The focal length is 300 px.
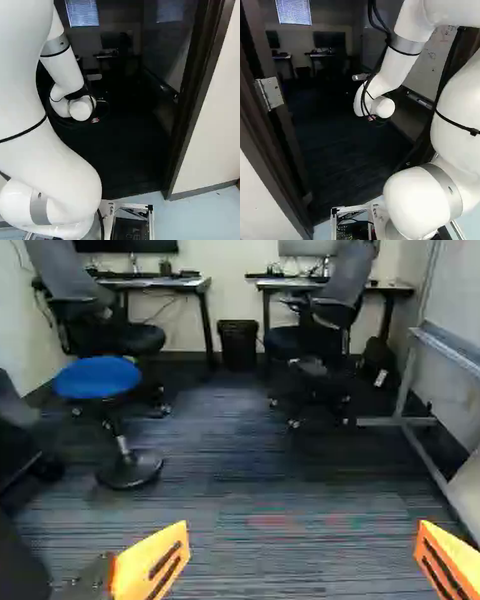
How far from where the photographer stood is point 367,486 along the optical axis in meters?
1.449

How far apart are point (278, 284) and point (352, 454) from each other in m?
1.470

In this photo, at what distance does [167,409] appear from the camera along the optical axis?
2308 mm

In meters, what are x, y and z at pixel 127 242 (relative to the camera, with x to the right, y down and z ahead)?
(-0.842, -1.352, 2.736)

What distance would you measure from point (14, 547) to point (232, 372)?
89.01 inches

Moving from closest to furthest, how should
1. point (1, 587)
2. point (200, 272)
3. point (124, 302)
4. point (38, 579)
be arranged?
point (1, 587) → point (38, 579) → point (124, 302) → point (200, 272)

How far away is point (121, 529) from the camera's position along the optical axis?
1.356 metres

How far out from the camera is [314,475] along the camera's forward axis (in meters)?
1.569

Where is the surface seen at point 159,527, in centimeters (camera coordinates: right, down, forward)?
(-34.9, 47.1, 134.9)

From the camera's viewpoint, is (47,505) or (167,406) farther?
(167,406)

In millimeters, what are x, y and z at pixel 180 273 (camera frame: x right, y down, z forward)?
(-485, -1250, 2947)

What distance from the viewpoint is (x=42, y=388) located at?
8.860 ft

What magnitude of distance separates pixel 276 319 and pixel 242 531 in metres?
2.291

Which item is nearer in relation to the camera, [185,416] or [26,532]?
[26,532]

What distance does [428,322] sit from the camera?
4.921 ft

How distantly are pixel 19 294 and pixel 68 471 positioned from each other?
4.960ft

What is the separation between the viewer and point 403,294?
7.837 feet

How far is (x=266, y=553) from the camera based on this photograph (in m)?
1.168

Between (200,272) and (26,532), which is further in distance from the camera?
(200,272)

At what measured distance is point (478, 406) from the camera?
4.676 feet

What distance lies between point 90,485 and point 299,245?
7.713ft

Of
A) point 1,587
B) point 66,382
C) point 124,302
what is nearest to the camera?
point 1,587

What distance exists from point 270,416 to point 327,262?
1560 millimetres
